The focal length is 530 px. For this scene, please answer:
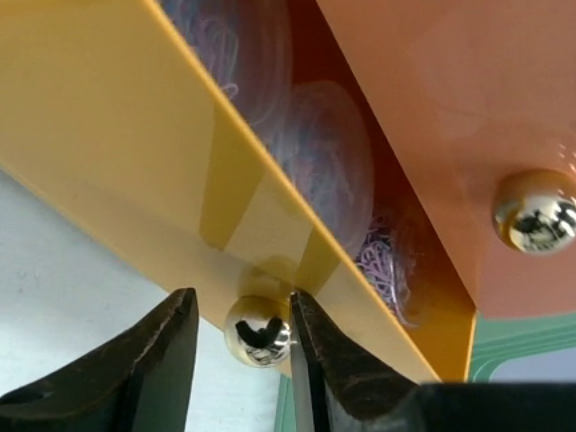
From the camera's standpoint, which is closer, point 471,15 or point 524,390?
point 524,390

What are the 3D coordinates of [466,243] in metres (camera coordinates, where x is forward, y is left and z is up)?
(0.183, -0.061, -0.010)

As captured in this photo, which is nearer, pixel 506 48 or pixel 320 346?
pixel 320 346

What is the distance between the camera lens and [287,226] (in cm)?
12.7

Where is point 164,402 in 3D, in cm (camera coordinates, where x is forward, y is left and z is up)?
(11.0, 2.7, -4.0)

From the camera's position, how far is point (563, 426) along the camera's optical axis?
0.03 meters

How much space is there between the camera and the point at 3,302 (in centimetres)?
22.5

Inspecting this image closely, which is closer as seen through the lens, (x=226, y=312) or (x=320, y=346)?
(x=320, y=346)

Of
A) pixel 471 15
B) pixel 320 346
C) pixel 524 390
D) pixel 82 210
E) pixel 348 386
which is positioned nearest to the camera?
pixel 524 390

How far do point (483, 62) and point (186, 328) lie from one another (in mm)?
100

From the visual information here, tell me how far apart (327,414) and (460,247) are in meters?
0.12

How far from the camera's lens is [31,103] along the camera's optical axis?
0.11m

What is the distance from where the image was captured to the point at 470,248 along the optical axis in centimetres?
18.5

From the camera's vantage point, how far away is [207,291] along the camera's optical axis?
0.17 metres

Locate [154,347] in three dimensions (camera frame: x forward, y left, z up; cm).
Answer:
(10.0, 2.6, -2.6)

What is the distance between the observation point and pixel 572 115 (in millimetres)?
134

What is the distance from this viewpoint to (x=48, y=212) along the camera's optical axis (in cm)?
24.5

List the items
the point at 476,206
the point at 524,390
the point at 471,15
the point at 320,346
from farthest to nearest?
the point at 476,206, the point at 471,15, the point at 320,346, the point at 524,390

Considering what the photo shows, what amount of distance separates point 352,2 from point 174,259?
8.5cm

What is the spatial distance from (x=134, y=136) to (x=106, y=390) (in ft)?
0.19

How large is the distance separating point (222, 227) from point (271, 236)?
1.3cm

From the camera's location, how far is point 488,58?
5.07 inches

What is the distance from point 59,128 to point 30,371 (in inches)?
6.45
